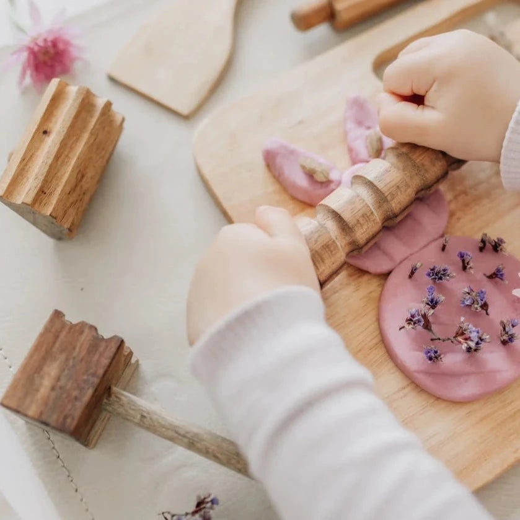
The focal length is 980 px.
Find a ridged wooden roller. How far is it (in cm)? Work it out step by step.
Pixel: (372, 203)
Edges: (311, 253), (439, 151)
Size in the image = sqrt((439 - 311)^2 + (253 - 151)^2) = 164 px
True size: about 7.4 cm
Distance from the camera = focal length * true size / size in the image = 980 * 7.4 / 164 = 44.2 cm
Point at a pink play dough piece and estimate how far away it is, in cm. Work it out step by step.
Pixel: (295, 173)
Edges: (264, 147), (329, 194)
Size in the image = sqrt((329 - 264)^2 + (194 - 147)^2) = 80 px
True size: about 3.9 cm
Distance from the camera = focal length * true size / size in the image = 980 * 3.9 / 80 = 47.8 cm
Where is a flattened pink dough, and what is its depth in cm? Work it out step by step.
Pixel: (403, 232)
Edges: (355, 266), (447, 202)
Size in the image = sqrt((447 - 355)^2 + (266 - 202)^2) = 112 px
True size: about 5.3 cm
Distance from the camera = focal length * true size / size in the image = 980 * 5.3 / 112 = 46.4 cm
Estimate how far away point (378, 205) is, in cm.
44.3
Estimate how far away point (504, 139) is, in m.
0.444
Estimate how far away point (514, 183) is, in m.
0.454
